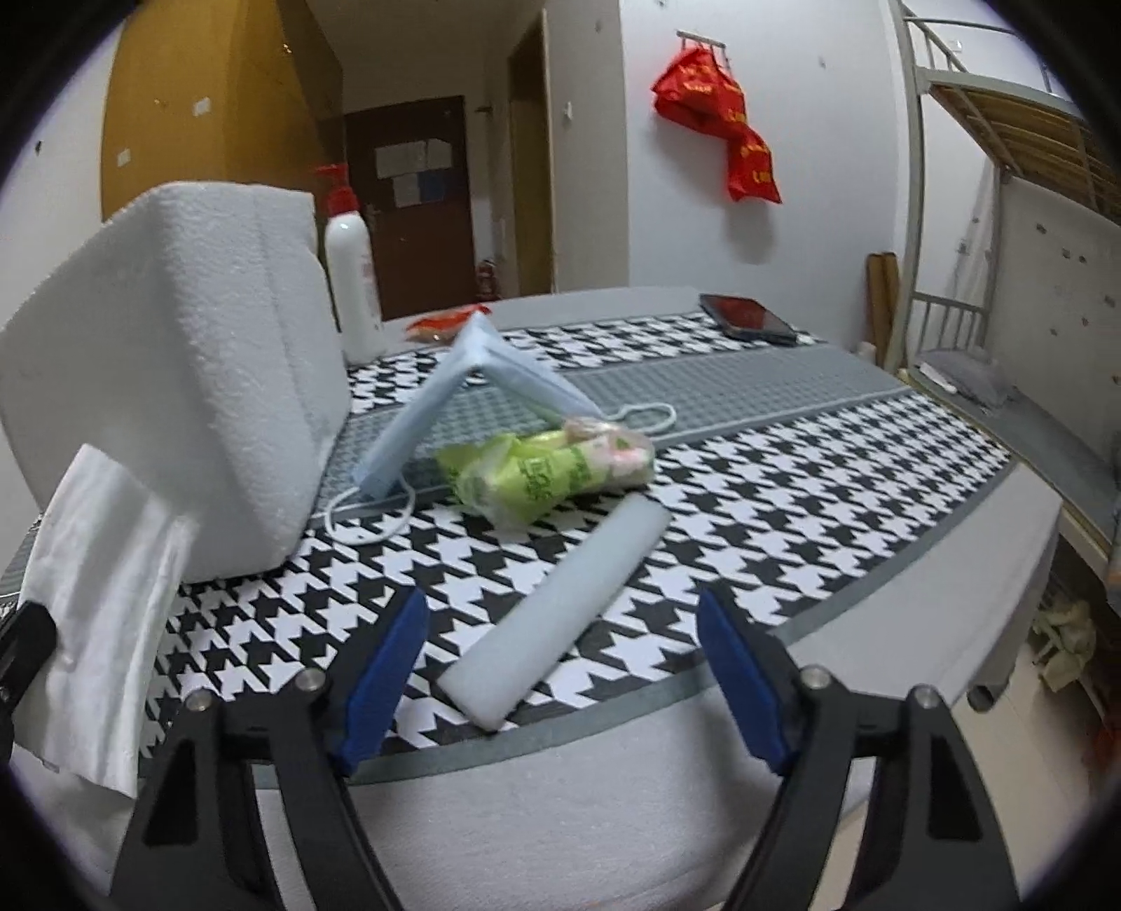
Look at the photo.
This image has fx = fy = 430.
- Planning a pinch grasp on the pale foam tube: how wide is it in mm? No need to be exact. Use a full sentence.
- To fit around the pale foam tube, the fingers should spread 20 mm.
- What's the range from the camera to the pale foam tube in mm? No need to be exact. Use a full sentence.
- The photo places the pale foam tube at a depth of 113 mm.
